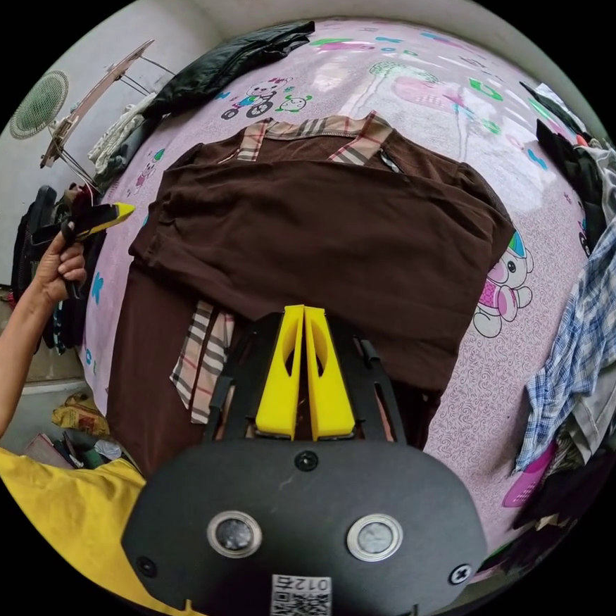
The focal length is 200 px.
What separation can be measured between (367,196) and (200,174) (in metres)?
0.286

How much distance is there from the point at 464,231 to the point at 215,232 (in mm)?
298

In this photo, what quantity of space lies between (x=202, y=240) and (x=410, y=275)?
269 millimetres

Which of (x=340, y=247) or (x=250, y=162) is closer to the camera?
(x=340, y=247)

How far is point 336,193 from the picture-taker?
0.626 feet

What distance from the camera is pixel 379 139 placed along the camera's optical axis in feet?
0.625

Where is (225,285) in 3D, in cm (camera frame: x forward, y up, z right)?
(21.1, 2.6, -9.4)

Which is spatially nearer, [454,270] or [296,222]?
[454,270]

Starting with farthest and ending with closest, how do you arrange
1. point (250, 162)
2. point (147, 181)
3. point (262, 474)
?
point (147, 181) → point (250, 162) → point (262, 474)

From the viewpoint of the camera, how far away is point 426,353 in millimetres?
149

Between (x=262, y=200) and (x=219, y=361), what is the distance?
7.70 inches

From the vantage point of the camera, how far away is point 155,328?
0.263m

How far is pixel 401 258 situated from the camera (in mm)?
172

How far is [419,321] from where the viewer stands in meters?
0.158

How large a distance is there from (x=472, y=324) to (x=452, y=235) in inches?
3.71

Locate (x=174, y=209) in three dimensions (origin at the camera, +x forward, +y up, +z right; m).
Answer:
(0.262, 0.166, -0.225)

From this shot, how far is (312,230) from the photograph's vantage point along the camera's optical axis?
7.70 inches

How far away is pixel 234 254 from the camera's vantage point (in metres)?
0.216

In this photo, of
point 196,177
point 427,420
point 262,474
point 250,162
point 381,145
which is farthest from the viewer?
point 196,177

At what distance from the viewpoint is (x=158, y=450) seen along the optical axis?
236 millimetres

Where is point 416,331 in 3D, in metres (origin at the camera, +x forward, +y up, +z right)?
(0.156, -0.020, 0.094)

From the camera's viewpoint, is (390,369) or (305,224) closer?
(390,369)

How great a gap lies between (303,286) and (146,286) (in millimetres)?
295
